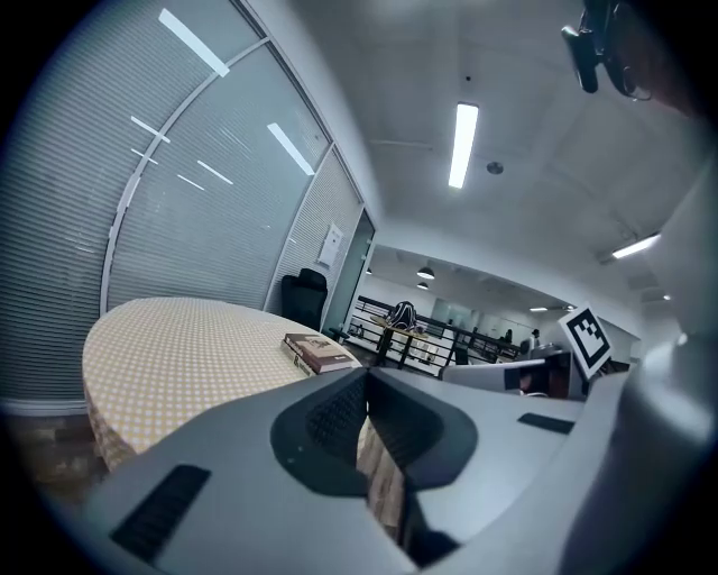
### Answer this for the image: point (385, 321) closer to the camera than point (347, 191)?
no

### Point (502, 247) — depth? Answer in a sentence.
In camera coordinates, point (502, 247) has a depth of 2.65 m.

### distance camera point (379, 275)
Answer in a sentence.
The z-distance from the camera to point (379, 275) is 4.99 m.

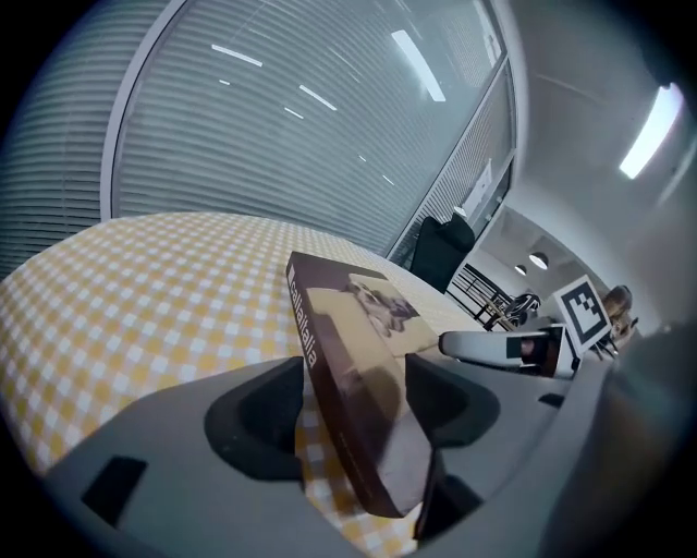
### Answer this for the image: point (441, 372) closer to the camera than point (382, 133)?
yes

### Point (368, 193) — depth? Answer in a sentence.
In camera coordinates, point (368, 193) has a depth of 0.58 m.

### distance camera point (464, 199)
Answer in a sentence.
The z-distance from the camera to point (464, 199) is 1.03 m.

